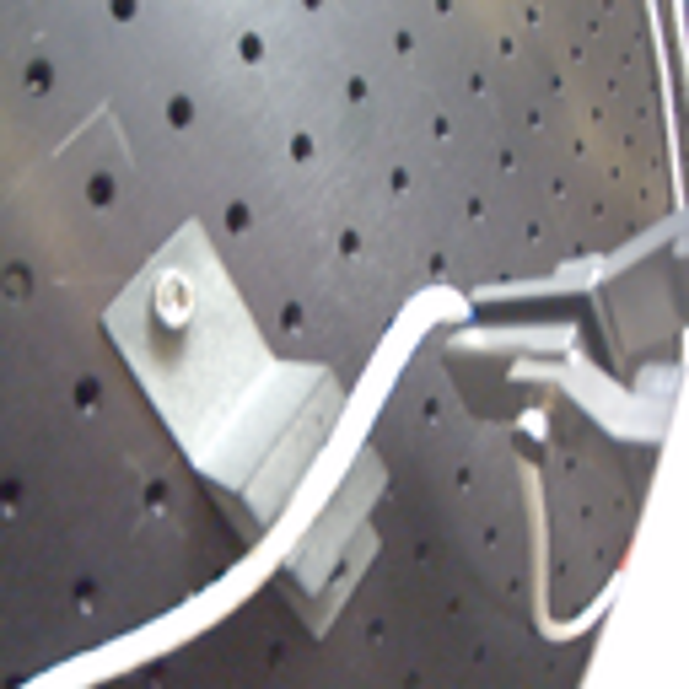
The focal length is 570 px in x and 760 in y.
Q: What's the camera depth reading for pixel column 395, row 212?
[A] 6.7 inches
[B] 4.0 inches
[C] 2.4 inches
A: A
Q: What's the camera depth reading for pixel column 438, row 164?
[A] 7.1 inches
[B] 4.7 inches
[C] 2.1 inches
[D] 3.2 inches
A: A
Q: What's the camera depth reading for pixel column 223, row 29?
[A] 3.1 inches
[B] 5.3 inches
A: B
Q: What's the camera depth reading for pixel column 476, row 449?
[A] 12.8 inches
[B] 7.6 inches
A: B
